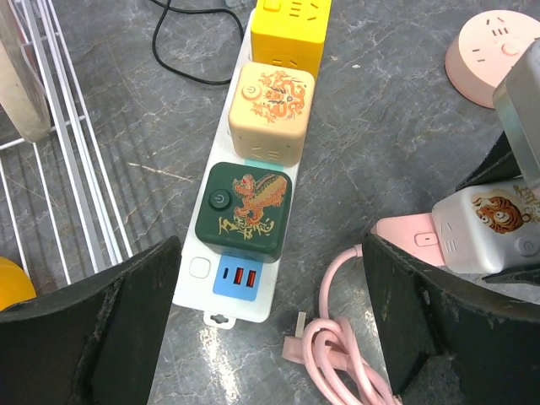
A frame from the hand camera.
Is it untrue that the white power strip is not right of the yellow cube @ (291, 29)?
no
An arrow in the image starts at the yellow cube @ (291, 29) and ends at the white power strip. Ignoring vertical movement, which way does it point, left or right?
left
